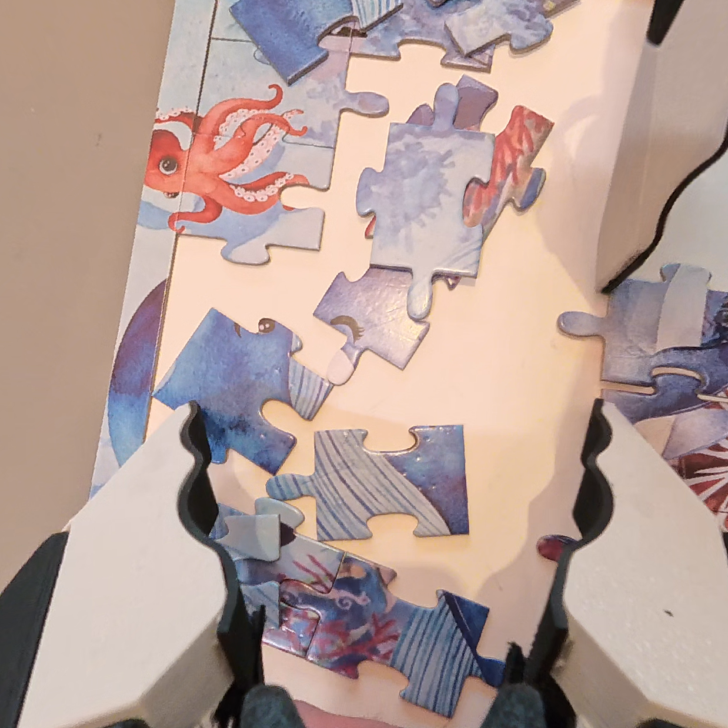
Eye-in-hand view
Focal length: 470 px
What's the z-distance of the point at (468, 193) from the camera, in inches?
Estimated at 6.5 inches.
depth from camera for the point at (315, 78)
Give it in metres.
About 0.179 metres.
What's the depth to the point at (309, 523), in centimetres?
Looks like 14.3 centimetres.
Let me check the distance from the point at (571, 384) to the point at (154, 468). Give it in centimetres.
That's roughly 12.1 centimetres.
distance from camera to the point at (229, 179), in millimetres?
About 172 millimetres from the camera.
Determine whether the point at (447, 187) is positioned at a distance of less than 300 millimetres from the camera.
Yes.
